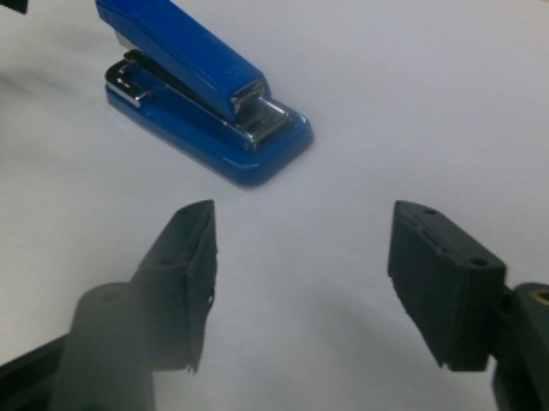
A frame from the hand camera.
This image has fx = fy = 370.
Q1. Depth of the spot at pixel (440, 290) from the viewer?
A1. 7.3 centimeters or so.

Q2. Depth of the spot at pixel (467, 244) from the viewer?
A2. 7.5 centimeters or so.

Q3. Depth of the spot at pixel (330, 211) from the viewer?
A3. 16.1 centimeters or so.

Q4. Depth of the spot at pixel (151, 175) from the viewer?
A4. 18.5 centimeters or so.

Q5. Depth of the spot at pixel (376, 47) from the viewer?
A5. 24.3 centimeters or so.

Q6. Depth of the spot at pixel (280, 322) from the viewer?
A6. 13.2 centimeters or so.

